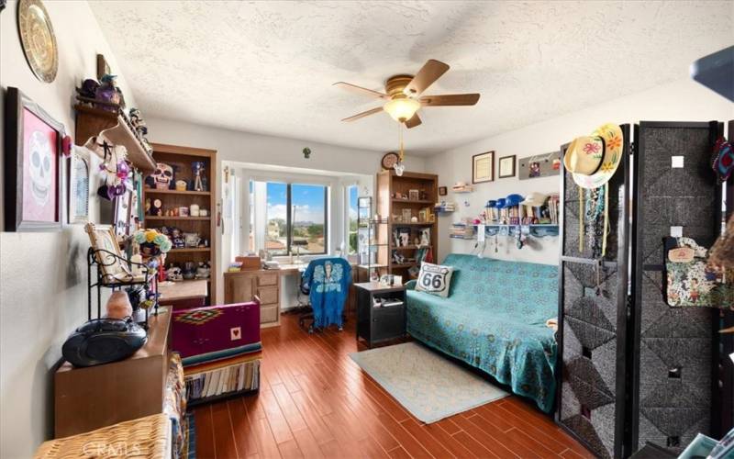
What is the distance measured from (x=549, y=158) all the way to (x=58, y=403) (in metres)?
3.92

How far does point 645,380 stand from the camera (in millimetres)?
1651

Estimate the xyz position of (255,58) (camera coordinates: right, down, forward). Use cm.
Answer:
(-75, -115, 202)

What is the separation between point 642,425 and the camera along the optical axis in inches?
65.1

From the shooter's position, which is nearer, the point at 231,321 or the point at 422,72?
the point at 422,72

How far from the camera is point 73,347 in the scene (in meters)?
1.11

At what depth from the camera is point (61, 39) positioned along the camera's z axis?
1.21 metres

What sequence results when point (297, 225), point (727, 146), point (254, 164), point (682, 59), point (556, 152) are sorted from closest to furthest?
1. point (727, 146)
2. point (682, 59)
3. point (556, 152)
4. point (254, 164)
5. point (297, 225)

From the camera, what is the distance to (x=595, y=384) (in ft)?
5.89

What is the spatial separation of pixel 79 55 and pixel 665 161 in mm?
2984

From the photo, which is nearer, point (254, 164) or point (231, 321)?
point (231, 321)

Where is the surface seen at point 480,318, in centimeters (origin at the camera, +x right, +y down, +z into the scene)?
(107, 84, 285)

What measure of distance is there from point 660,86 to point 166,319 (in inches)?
154

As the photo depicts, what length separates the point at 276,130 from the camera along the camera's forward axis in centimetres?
362

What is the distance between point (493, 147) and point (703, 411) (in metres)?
3.00

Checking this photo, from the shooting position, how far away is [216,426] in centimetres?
202

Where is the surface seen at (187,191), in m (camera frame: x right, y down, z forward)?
(-1.98, -0.42, 3.33)

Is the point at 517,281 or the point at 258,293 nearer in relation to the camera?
the point at 517,281

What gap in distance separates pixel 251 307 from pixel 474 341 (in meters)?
1.91

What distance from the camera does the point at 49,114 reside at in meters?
1.05

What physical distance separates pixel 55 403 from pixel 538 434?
2498 mm

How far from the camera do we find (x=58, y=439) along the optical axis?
1.05 metres

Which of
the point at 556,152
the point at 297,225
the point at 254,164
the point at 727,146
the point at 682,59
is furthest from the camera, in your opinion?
the point at 297,225
